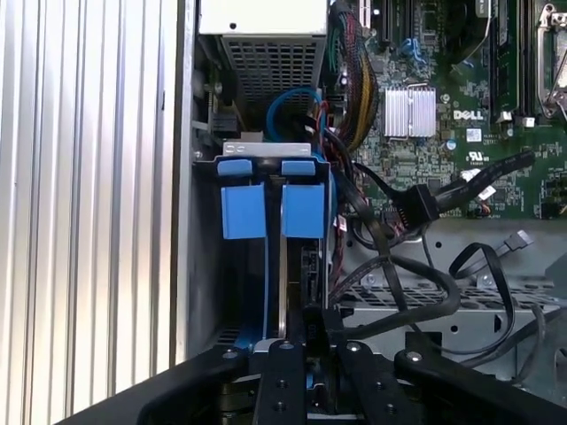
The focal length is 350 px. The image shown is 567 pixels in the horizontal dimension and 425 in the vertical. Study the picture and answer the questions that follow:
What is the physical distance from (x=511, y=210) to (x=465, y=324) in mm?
139

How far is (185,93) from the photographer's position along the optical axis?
6.44 inches

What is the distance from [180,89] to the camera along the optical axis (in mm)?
164

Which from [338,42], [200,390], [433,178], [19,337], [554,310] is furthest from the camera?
[19,337]

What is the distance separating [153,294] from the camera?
13.06 inches

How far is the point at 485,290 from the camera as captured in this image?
29.6cm

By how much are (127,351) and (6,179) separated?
20.4 cm

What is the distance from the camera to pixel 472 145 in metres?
0.307

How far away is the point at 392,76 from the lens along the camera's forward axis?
308mm

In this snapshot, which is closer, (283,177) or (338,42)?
(283,177)

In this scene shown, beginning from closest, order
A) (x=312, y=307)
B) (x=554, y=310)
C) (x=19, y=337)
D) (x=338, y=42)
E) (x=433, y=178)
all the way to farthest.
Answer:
(x=312, y=307) → (x=554, y=310) → (x=338, y=42) → (x=433, y=178) → (x=19, y=337)

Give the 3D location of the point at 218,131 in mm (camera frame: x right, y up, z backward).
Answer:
(-36, 47, -192)

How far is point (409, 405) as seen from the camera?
0.080 meters

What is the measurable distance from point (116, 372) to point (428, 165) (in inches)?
13.65

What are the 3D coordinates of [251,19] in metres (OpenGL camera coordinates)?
(-0.016, 0.095, -0.167)

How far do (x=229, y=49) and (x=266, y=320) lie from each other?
0.151 metres

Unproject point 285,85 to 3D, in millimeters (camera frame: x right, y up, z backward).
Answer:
(1, 85, -225)

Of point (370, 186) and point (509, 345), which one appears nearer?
point (509, 345)

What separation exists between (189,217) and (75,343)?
254 millimetres

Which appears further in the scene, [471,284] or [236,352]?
[471,284]

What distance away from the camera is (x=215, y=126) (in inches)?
7.50

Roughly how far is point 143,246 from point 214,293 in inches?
5.32

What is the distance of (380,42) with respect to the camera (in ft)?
1.008
